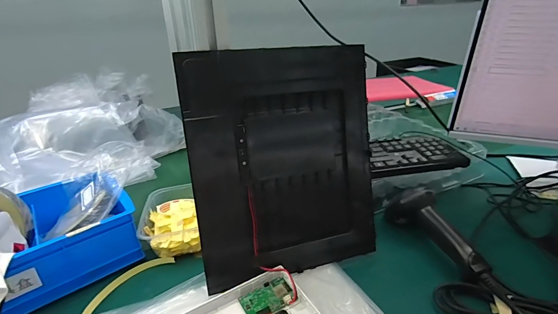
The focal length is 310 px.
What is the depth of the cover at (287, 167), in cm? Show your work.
Opposite edges: (226, 49), (226, 290)
Actual size ≈ 31.1 cm
Size in the image = 290 - 49 = 241 px
Depth = focal length * actual size / size in the image = 310 * 31.1 / 241 = 40.0 cm
